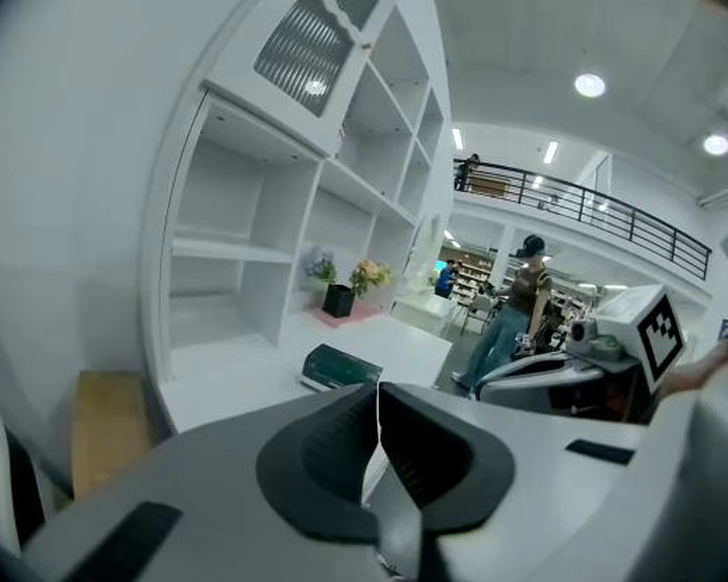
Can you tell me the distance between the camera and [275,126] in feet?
1.060

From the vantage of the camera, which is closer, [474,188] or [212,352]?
[212,352]

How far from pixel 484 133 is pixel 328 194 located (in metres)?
5.579

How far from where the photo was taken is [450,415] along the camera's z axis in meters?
0.070

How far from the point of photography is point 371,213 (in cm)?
109.0

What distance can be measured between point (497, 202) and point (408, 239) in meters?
3.878

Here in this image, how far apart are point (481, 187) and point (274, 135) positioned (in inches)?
196.00

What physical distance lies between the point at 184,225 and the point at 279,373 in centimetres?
44.2

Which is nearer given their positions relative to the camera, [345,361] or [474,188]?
[345,361]

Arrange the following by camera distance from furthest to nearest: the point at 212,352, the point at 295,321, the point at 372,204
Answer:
1. the point at 372,204
2. the point at 295,321
3. the point at 212,352

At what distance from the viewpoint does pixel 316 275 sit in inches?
32.08

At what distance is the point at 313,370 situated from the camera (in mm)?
432

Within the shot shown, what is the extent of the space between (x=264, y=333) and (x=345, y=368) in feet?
0.909

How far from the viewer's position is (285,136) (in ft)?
1.144

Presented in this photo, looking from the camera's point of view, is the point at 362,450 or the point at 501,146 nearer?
the point at 362,450

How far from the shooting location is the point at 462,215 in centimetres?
441.9

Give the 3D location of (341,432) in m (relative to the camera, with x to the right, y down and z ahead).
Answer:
(-0.010, 0.057, 0.076)

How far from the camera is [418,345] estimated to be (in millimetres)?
842

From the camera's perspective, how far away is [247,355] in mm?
474

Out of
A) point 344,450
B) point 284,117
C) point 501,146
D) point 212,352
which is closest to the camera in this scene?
point 344,450

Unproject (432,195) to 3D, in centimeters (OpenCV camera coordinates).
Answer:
(60.7, -85.7, 172.7)

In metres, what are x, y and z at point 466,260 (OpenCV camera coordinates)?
(2.433, -0.736, 4.661)

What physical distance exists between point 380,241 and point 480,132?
5355 millimetres
